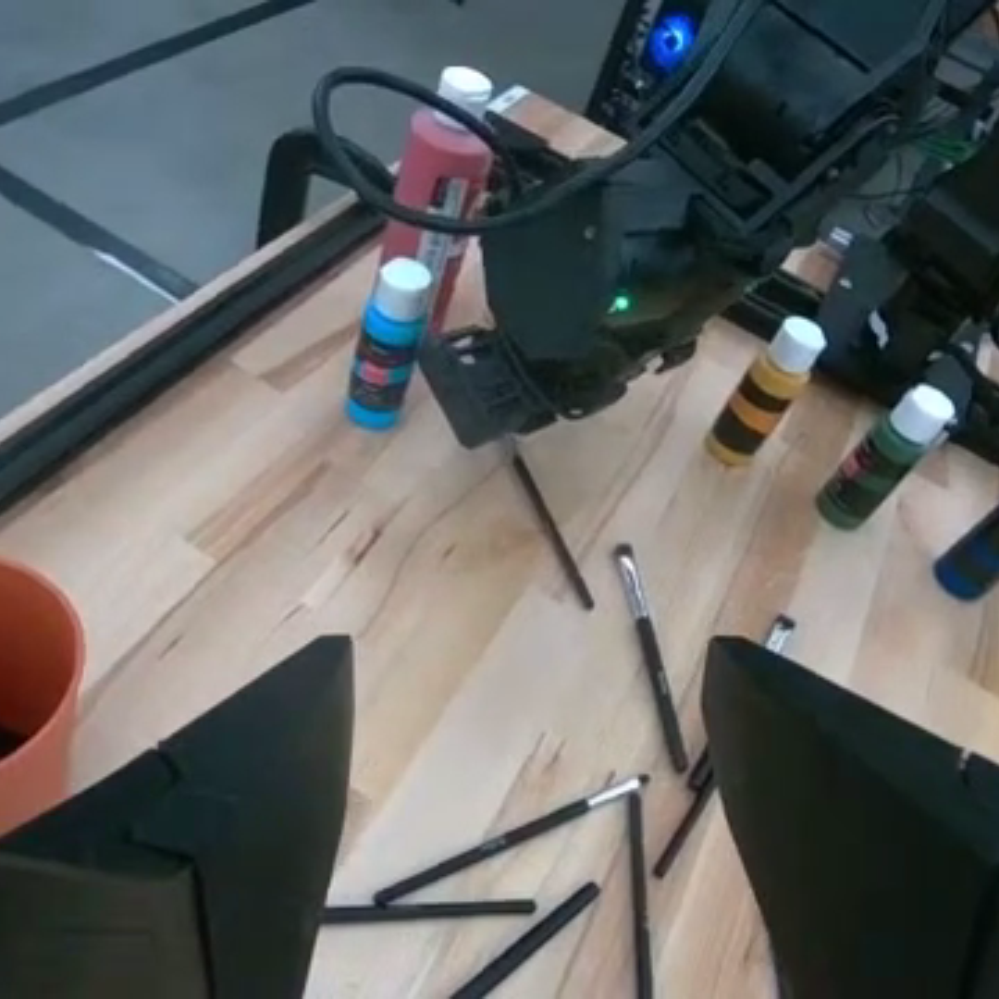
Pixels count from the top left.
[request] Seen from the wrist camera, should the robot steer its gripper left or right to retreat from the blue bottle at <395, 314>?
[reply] right
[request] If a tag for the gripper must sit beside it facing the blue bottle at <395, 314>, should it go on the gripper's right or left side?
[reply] left
